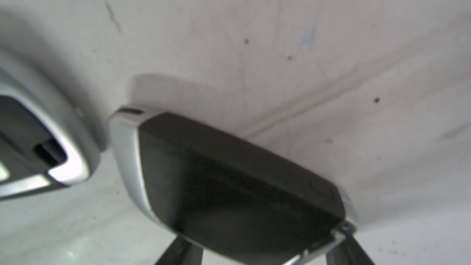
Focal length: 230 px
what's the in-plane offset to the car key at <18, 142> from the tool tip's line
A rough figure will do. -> left: 0.06 meters and up: 0.05 meters
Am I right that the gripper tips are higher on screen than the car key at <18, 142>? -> no
